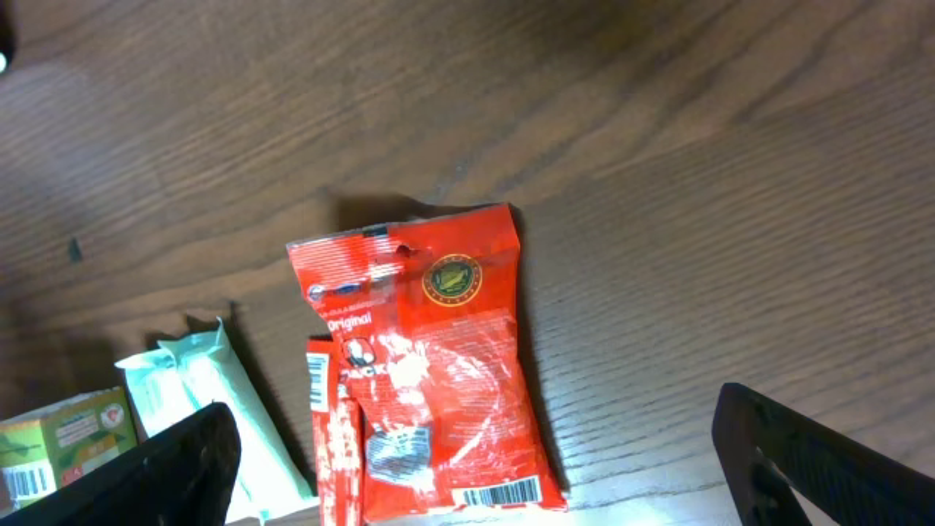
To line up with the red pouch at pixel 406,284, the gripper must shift left.
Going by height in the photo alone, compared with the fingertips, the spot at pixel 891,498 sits lower.
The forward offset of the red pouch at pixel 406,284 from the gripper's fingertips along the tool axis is 134 millimeters.
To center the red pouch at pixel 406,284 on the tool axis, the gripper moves 28 millimeters to the left and 35 millimeters down.
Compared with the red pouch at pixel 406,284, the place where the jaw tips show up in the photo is lower.
